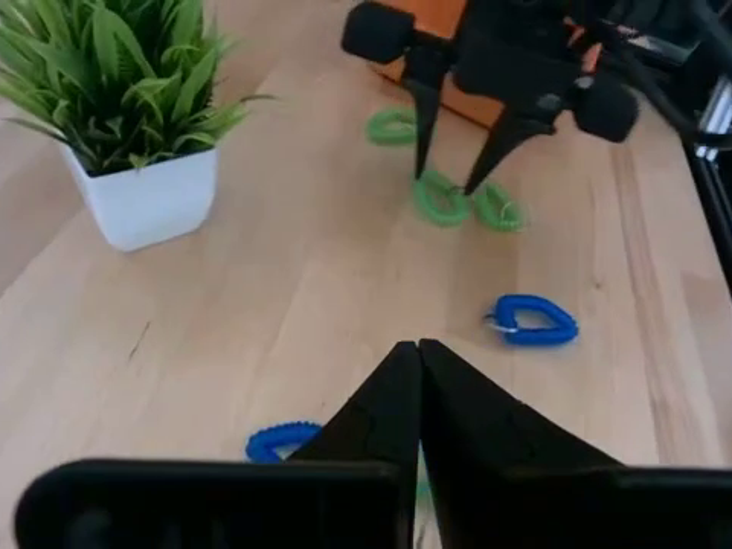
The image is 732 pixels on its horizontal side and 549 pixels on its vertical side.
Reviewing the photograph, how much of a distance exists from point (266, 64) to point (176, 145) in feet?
0.776

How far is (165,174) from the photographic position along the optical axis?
247mm

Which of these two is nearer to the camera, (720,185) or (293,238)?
(293,238)

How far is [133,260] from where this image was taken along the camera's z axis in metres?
0.281

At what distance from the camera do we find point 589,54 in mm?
284

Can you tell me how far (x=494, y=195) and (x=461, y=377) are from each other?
0.335 meters

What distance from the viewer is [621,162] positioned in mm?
489

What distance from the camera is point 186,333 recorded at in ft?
0.857

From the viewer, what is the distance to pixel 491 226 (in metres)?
0.378

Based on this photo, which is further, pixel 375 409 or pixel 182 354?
pixel 182 354

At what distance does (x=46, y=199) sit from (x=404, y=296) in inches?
8.92

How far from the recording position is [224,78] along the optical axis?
0.406 m

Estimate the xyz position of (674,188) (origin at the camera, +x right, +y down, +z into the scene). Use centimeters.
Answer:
(30.2, -8.4, 48.6)

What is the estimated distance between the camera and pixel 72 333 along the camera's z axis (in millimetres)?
245

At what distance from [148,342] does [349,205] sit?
0.546 ft

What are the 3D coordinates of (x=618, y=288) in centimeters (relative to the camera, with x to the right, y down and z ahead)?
(18.9, 1.1, 37.2)

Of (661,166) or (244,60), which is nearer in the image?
(244,60)

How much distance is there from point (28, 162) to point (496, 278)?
1.035 feet

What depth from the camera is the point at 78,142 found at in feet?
0.718

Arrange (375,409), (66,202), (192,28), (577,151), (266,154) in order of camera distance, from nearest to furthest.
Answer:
1. (375,409)
2. (192,28)
3. (66,202)
4. (266,154)
5. (577,151)

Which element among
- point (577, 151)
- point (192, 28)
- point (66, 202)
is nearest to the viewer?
point (192, 28)

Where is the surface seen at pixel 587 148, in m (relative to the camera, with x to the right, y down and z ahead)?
(0.218, -0.124, 0.489)

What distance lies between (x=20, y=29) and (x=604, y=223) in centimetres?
41.1
